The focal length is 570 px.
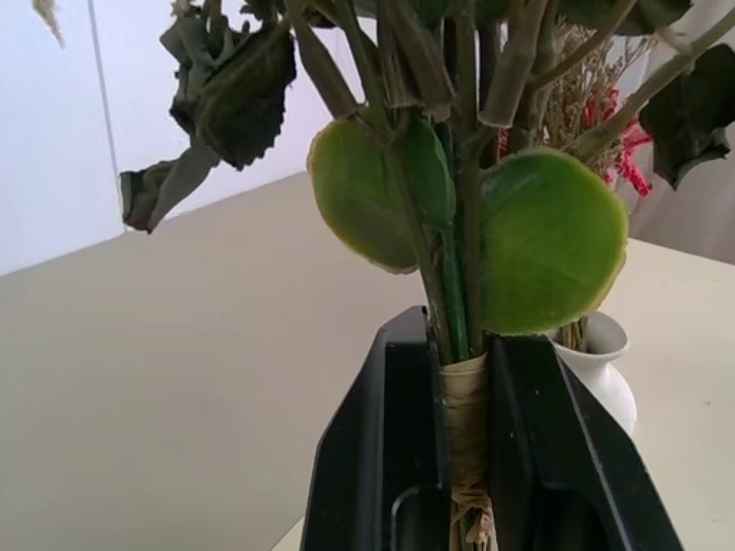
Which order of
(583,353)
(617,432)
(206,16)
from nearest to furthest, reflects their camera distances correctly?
(617,432)
(206,16)
(583,353)

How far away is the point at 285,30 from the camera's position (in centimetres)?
9.0

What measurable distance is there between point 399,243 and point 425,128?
0.02 m

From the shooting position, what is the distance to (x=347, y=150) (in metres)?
0.09

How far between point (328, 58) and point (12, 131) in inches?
20.92

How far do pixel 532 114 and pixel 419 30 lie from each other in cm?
2.1

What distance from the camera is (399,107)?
0.252 feet

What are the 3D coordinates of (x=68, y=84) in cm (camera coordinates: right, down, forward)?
(-27.8, -17.8, 54.0)

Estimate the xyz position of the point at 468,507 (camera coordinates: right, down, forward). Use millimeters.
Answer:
(16, 37, 88)

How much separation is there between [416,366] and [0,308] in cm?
52.9

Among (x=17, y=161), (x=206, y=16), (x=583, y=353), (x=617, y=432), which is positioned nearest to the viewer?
(x=617, y=432)

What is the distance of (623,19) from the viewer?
0.08m

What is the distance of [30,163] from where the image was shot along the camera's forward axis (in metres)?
0.53

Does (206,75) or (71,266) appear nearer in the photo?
(206,75)

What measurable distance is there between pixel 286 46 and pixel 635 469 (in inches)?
3.16

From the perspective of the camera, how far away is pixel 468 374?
84mm

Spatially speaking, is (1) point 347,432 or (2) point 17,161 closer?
(1) point 347,432

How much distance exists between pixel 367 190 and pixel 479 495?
0.05 m

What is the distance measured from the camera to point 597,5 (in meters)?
0.08

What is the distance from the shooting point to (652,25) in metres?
0.08

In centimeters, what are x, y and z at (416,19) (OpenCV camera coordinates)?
(0.6, -3.1, 7.0)

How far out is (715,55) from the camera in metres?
0.11

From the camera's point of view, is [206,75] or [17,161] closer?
[206,75]
